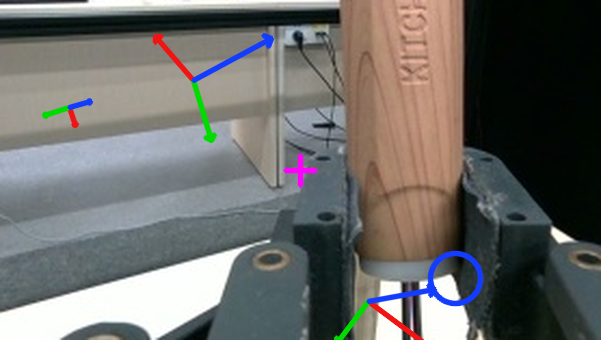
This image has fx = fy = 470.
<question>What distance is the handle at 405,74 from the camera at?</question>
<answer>Approximately 9.2cm.</answer>
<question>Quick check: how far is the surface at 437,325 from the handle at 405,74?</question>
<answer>Approximately 42.6cm.</answer>
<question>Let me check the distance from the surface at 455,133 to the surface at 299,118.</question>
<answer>Approximately 239.2cm.</answer>
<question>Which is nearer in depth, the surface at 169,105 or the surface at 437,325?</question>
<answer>The surface at 437,325.</answer>
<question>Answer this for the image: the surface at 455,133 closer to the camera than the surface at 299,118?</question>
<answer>Yes.</answer>
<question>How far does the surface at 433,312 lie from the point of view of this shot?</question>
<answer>Approximately 47.8cm.</answer>
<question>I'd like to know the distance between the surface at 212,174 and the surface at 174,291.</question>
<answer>Approximately 162.2cm.</answer>
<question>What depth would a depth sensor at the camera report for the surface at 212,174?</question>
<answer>Approximately 211.0cm.</answer>
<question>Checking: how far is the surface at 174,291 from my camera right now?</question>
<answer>Approximately 51.0cm.</answer>
